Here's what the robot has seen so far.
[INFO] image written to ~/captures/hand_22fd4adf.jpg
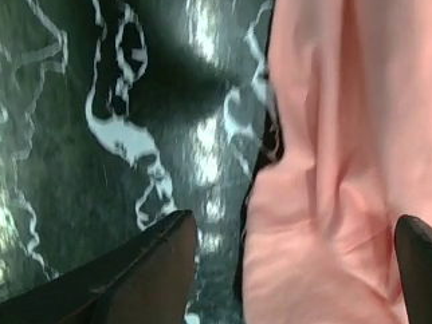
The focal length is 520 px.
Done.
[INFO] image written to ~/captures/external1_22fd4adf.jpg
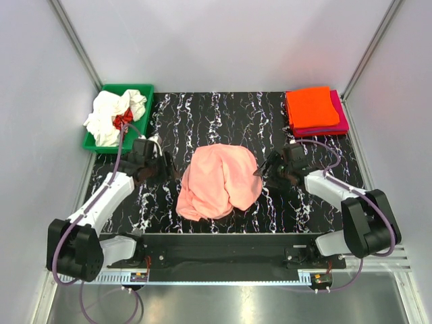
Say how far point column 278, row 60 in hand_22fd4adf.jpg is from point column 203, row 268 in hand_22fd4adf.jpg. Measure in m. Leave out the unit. 0.102
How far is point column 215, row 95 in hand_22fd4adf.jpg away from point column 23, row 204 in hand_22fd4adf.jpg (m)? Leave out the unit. 0.087
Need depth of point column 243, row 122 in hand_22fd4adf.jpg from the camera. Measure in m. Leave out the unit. 0.229
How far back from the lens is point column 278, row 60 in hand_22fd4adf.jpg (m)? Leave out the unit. 0.221
